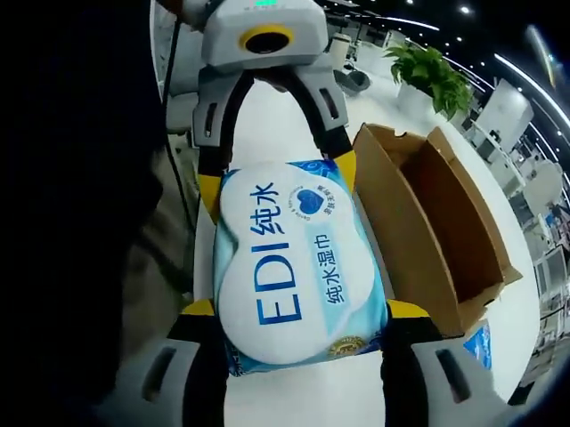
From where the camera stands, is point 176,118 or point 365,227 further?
point 176,118

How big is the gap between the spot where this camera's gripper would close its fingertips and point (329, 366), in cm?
10.6

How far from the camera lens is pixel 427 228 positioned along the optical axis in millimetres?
151

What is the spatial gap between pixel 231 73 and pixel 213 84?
1.5 centimetres

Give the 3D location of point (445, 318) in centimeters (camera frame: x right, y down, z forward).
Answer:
(13.8, 9.7, 11.8)

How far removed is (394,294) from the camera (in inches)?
7.85

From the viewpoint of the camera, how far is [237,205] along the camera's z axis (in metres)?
0.096

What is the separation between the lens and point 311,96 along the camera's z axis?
0.117 meters

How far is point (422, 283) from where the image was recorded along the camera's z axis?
15.5 centimetres

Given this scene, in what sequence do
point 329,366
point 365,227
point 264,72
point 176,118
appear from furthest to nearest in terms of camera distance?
1. point 176,118
2. point 365,227
3. point 329,366
4. point 264,72

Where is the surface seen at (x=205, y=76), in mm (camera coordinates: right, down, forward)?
(-68, -102, 94)

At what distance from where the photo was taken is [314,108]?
0.123m

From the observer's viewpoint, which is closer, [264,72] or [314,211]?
[314,211]

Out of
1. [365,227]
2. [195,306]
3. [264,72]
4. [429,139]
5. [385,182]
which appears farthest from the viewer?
[429,139]

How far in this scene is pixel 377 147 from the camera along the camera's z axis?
0.703 ft

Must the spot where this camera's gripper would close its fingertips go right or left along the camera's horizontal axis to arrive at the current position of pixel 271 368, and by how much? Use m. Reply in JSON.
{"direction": "left", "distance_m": 0.024}

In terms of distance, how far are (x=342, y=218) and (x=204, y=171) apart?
10.4cm

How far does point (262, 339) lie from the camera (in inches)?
2.49

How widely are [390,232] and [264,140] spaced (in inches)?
10.29

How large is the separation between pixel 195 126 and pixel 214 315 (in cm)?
12.4

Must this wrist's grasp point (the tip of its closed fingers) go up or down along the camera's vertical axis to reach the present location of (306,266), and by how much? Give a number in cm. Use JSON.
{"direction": "up", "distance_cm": 3.4}

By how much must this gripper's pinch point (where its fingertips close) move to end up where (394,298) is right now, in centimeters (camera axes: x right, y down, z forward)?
(10.8, 4.6, 7.1)

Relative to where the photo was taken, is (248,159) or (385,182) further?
(248,159)

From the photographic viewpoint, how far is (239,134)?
0.319m

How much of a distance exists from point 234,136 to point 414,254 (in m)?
0.342

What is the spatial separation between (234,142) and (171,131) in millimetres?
775

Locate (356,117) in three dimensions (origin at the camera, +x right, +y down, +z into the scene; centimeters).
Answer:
(15.2, -26.6, 43.5)
